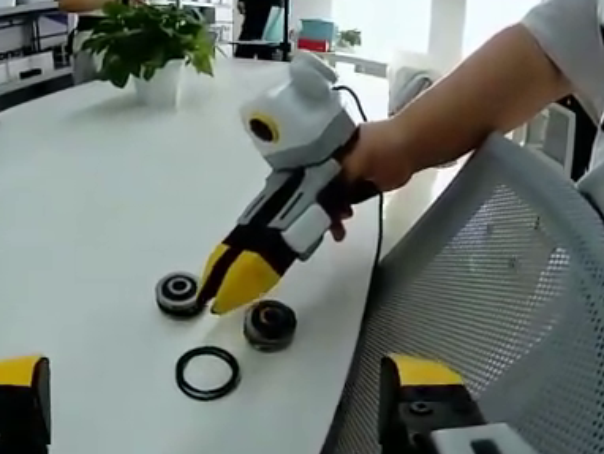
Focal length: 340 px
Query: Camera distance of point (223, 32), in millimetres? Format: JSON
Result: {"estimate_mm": 3987}
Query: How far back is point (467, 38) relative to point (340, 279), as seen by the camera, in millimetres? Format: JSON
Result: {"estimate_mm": 4022}
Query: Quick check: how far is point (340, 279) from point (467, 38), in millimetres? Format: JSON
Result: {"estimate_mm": 5753}
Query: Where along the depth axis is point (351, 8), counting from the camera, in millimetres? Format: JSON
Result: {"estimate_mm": 4528}
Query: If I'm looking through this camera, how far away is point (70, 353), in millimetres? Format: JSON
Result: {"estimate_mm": 205}
